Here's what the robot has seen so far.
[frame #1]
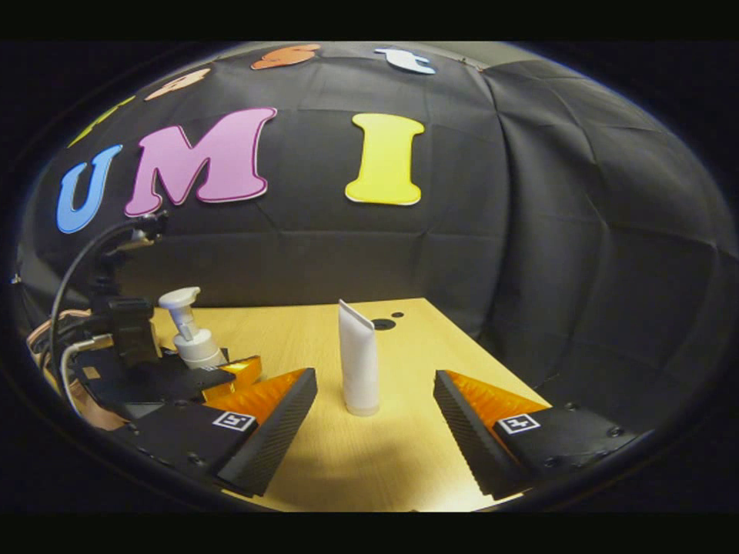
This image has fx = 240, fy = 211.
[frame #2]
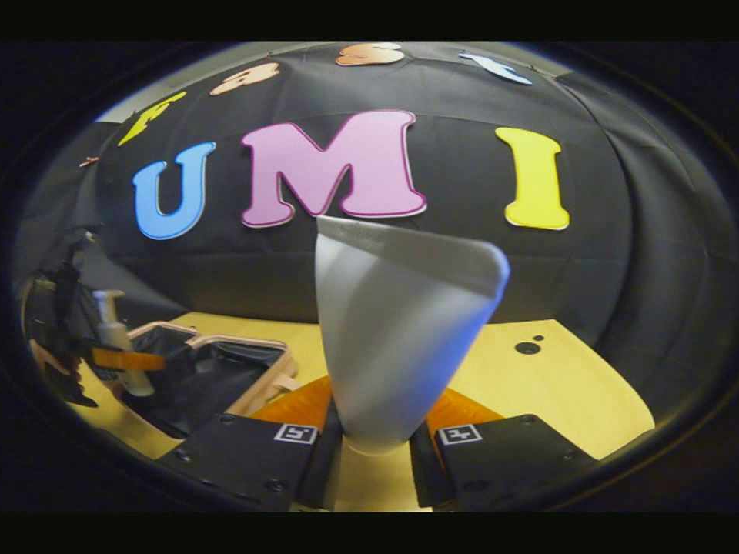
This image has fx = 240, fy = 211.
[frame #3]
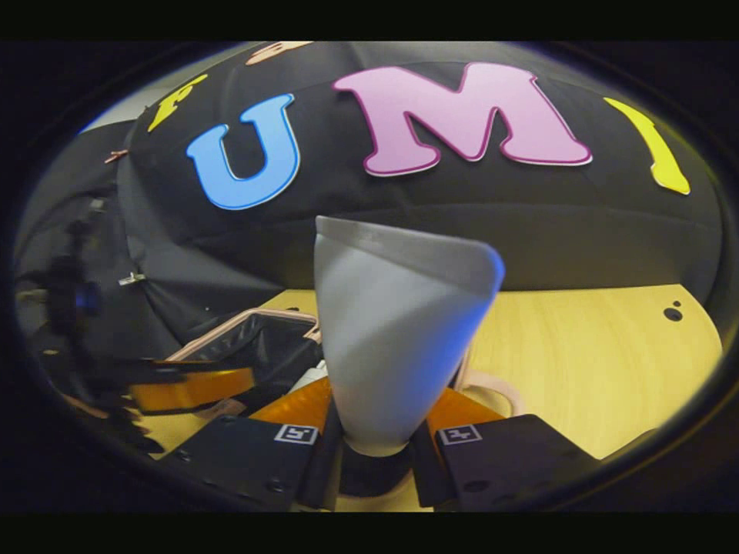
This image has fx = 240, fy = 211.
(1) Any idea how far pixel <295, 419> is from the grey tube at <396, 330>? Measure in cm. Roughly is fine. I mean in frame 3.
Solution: 7 centimeters
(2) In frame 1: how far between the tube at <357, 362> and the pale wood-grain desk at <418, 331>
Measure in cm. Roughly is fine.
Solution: 25 centimeters
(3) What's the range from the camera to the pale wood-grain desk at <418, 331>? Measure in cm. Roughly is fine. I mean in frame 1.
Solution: 42 centimeters
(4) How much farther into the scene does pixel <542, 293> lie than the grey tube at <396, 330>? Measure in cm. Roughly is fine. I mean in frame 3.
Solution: 34 centimeters
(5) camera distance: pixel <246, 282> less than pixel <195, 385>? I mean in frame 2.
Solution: no
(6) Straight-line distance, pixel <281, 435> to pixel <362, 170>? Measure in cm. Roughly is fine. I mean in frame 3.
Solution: 42 centimeters
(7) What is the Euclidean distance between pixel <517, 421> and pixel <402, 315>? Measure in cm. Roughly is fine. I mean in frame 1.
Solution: 44 centimeters
